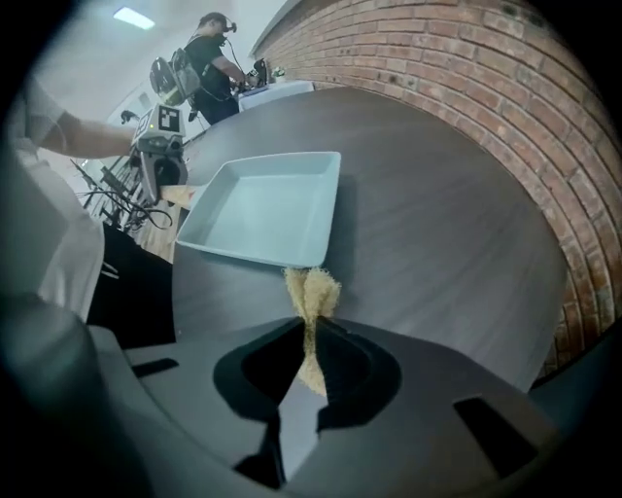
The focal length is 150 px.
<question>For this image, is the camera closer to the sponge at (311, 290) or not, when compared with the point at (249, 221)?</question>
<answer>Yes.</answer>
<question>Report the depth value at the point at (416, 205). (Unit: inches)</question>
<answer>6.7 in, roughly.</answer>
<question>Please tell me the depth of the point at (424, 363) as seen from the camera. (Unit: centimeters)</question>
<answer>Looks like 10.8 cm.</answer>
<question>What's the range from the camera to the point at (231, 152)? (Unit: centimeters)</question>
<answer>About 31.1 cm.</answer>
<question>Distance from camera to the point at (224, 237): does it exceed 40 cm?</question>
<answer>No.</answer>
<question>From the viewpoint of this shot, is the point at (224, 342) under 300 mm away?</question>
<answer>Yes.</answer>
